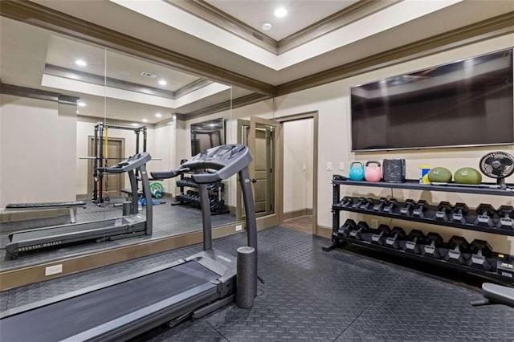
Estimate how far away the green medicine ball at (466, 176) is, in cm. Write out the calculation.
Opposite edges: (453, 175), (482, 176)
Physical span ≈ 30.9 cm
Apparent span = √((482 − 453)² + (176 − 175)²) = 29 px
Focal length ≈ 240 px
Distance from the camera = focal length × physical span / apparent span = 240 × 30.9 / 29 = 255.7 cm
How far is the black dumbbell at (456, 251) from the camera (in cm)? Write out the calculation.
Opposite edges: (459, 236), (455, 263)
Physical span ≈ 29.6 cm
Apparent span = √((459 − 455)² + (263 − 236)²) = 27 px
Distance from the camera = focal length × physical span / apparent span = 240 × 29.6 / 27 = 263.1 cm
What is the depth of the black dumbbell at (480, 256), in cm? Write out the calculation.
Opposite edges: (480, 239), (480, 268)
Physical span ≈ 30.3 cm
Apparent span = 268 − 239 = 29 px
Distance from the camera = focal length × physical span / apparent span = 240 × 30.3 / 29 = 250.8 cm
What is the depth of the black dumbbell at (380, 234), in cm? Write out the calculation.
Opposite edges: (385, 224), (375, 244)
Physical span ≈ 30.1 cm
Apparent span = √((385 − 375)² + (244 − 224)²) = 22 px
Distance from the camera = focal length × physical span / apparent span = 240 × 30.1 / 22 = 328.4 cm
